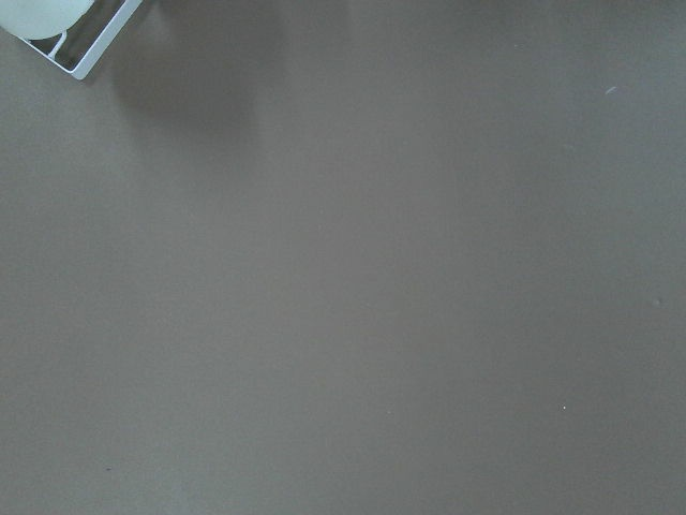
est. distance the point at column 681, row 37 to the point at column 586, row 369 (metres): 0.27
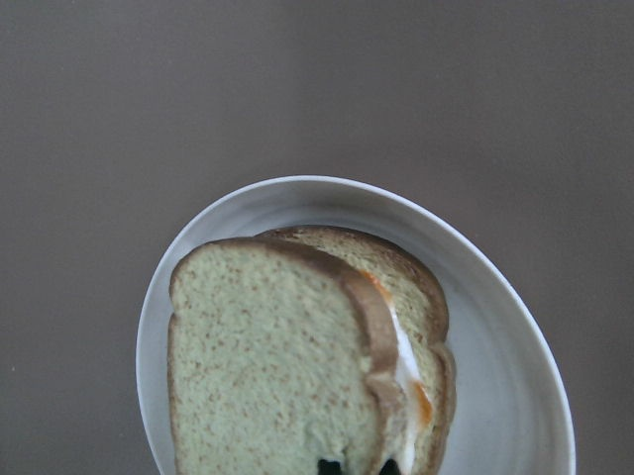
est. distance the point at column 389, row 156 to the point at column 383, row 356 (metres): 0.09
